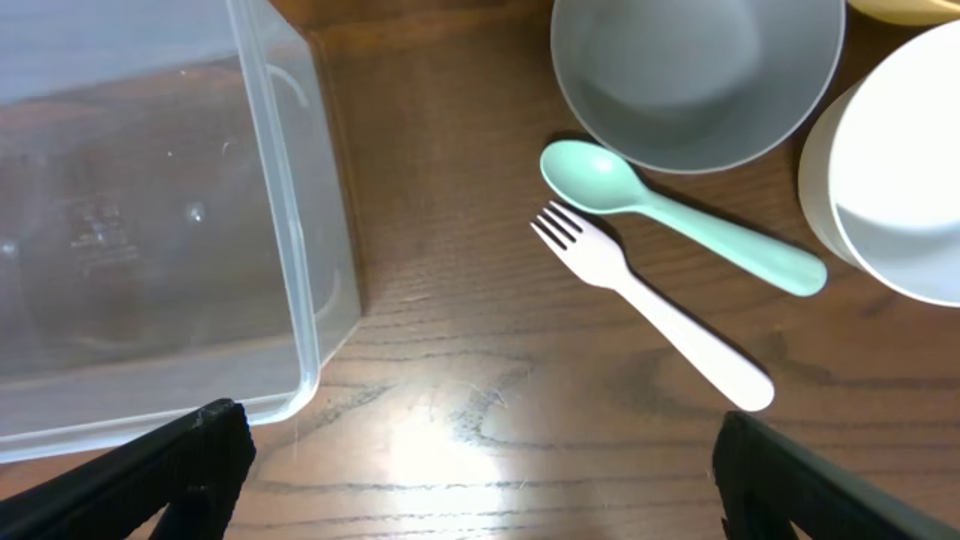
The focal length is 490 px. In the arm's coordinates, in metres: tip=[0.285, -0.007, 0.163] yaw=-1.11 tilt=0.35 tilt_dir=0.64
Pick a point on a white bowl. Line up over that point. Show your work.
White bowl: pixel (900, 180)
Where the gripper would land: (497, 305)
Gap right in the image ≈ 0.205 m
Gap up in the image ≈ 0.069 m
Image right, in the arm's axes = (cos(yaw), sin(yaw)) = (cos(-1.11), sin(-1.11)) = (0.445, -0.896)
Image up, in the arm's axes = (-sin(yaw), cos(yaw)) = (0.896, 0.445)
Move = gap right × image right + gap up × image up = 0.205 × (0.445, -0.896) + 0.069 × (0.896, 0.445) = (0.153, -0.153) m
Goal = tip + move = (0.285, -0.007) + (0.153, -0.153) = (0.438, -0.160) m
Distance to move = √(0.153² + (-0.153)²) = 0.216 m
Lined up before the move (within 0.02 m)? 0.216 ≥ 0.02, so no
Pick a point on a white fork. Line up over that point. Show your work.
White fork: pixel (660, 317)
Where the gripper would land: (497, 305)
Gap right in the image ≈ 0.087 m
Gap up in the image ≈ -0.004 m
Image right, in the arm's axes = (cos(yaw), sin(yaw)) = (cos(-1.11), sin(-1.11)) = (0.445, -0.896)
Image up, in the arm's axes = (-sin(yaw), cos(yaw)) = (0.896, 0.445)
Move = gap right × image right + gap up × image up = 0.087 × (0.445, -0.896) + (-0.004) × (0.896, 0.445) = (0.035, -0.080) m
Goal = tip + move = (0.285, -0.007) + (0.035, -0.080) = (0.320, -0.087) m
Distance to move = √(0.035² + (-0.080)²) = 0.087 m
Lined up before the move (within 0.02 m)? 0.087 ≥ 0.02, so no
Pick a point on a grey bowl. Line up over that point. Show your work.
Grey bowl: pixel (690, 75)
Where the gripper would land: (497, 305)
Gap right in the image ≈ 0.097 m
Gap up in the image ≈ 0.121 m
Image right, in the arm's axes = (cos(yaw), sin(yaw)) = (cos(-1.11), sin(-1.11)) = (0.445, -0.896)
Image up, in the arm's axes = (-sin(yaw), cos(yaw)) = (0.896, 0.445)
Move = gap right × image right + gap up × image up = 0.097 × (0.445, -0.896) + 0.121 × (0.896, 0.445) = (0.152, -0.033) m
Goal = tip + move = (0.285, -0.007) + (0.152, -0.033) = (0.437, -0.040) m
Distance to move = √(0.152² + (-0.033)²) = 0.156 m
Lined up before the move (within 0.02 m)? 0.156 ≥ 0.02, so no
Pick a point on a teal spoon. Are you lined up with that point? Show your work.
Teal spoon: pixel (675, 218)
Where the gripper would land: (497, 305)
Gap right in the image ≈ 0.091 m
Gap up in the image ≈ 0.049 m
Image right, in the arm's axes = (cos(yaw), sin(yaw)) = (cos(-1.11), sin(-1.11)) = (0.445, -0.896)
Image up, in the arm's axes = (-sin(yaw), cos(yaw)) = (0.896, 0.445)
Move = gap right × image right + gap up × image up = 0.091 × (0.445, -0.896) + 0.049 × (0.896, 0.445) = (0.084, -0.060) m
Goal = tip + move = (0.285, -0.007) + (0.084, -0.060) = (0.369, -0.067) m
Distance to move = √(0.084² + (-0.060)²) = 0.103 m
Lined up (within 0.02 m)? 0.103 ≥ 0.02, so no
